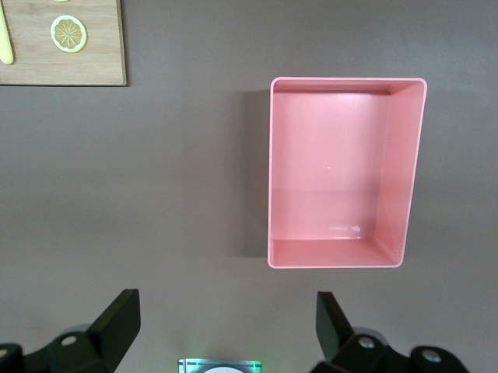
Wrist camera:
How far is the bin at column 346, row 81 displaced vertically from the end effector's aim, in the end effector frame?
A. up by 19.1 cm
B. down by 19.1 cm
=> A.
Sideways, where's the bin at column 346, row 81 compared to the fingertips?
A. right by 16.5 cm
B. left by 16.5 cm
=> A.
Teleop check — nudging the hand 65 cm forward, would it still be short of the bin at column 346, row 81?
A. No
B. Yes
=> A.
